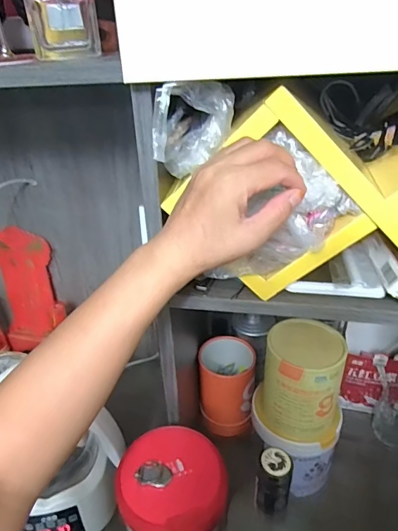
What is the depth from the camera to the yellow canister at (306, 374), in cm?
55.6
